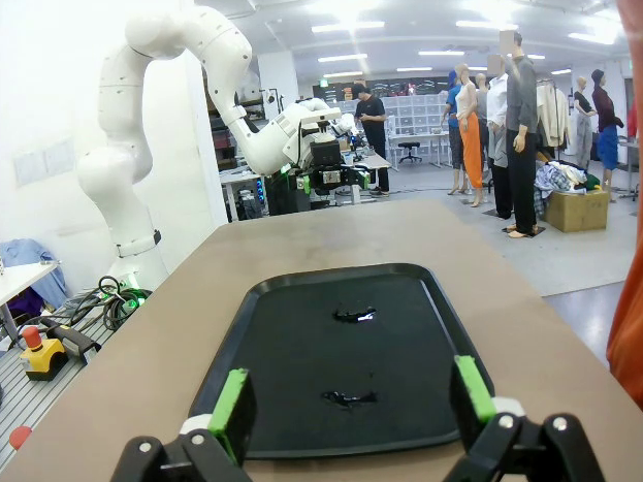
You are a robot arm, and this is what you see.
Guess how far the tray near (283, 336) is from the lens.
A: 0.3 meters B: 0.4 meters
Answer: B: 0.4 meters
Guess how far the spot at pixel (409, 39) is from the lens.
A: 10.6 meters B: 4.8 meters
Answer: B: 4.8 meters
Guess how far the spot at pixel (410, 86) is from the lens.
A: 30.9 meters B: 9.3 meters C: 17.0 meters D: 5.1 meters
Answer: D: 5.1 meters
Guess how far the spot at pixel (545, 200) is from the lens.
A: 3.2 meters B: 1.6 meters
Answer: A: 3.2 meters
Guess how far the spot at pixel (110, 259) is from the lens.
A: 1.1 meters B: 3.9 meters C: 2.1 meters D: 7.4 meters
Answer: C: 2.1 meters
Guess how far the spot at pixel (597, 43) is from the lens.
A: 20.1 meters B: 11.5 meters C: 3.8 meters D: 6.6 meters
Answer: C: 3.8 meters
